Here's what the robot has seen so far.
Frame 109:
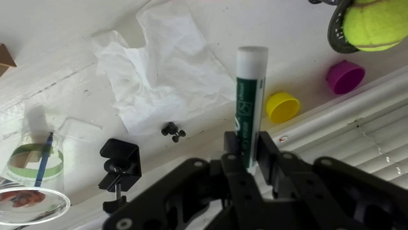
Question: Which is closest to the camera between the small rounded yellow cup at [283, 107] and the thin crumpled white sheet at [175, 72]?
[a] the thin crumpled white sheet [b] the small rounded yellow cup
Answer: [a]

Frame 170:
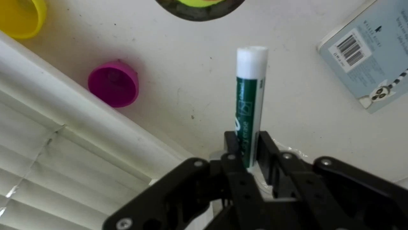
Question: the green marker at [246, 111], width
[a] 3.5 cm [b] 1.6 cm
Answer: [b]

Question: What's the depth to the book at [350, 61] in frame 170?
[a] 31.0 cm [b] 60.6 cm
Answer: [a]

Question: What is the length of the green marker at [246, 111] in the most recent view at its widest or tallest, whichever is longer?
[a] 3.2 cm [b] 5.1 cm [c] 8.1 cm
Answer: [c]

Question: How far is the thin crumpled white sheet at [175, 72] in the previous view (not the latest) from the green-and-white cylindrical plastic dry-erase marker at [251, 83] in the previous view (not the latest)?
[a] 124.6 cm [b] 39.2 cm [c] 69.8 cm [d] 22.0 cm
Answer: [d]

